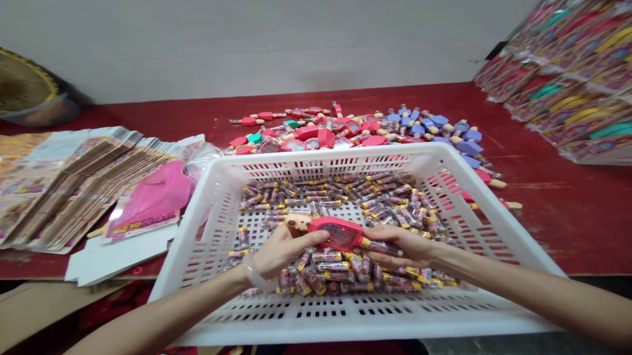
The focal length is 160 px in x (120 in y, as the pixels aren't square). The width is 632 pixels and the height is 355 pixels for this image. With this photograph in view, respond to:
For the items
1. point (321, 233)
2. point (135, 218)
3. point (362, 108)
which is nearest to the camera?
point (321, 233)

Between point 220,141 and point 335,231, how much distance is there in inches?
29.44

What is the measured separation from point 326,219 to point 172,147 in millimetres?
795

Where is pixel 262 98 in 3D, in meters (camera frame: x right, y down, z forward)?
(-0.313, -0.610, 0.938)

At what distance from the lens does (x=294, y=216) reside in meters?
0.242

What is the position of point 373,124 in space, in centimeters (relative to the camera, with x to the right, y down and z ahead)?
(20.6, -25.2, 59.1)

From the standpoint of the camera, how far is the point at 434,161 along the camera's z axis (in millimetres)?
437

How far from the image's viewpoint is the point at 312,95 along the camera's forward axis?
949 millimetres

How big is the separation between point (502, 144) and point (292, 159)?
32.67 inches

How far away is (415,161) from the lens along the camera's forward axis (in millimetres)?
475

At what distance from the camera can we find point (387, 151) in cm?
41.8

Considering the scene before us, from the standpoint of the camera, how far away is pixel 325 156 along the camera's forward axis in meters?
0.423

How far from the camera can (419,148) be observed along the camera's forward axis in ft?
1.378

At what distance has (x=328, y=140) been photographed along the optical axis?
0.455m

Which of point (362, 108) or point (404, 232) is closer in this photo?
point (404, 232)

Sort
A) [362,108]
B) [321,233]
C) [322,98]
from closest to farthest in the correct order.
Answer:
1. [321,233]
2. [362,108]
3. [322,98]

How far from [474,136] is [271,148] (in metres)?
0.778

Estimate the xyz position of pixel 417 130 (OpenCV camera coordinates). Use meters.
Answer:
(0.426, -0.259, 0.694)

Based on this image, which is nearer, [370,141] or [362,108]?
[370,141]

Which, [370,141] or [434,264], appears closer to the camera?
[434,264]

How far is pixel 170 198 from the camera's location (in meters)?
0.505

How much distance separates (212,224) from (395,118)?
869 mm

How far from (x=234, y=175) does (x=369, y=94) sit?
928 millimetres
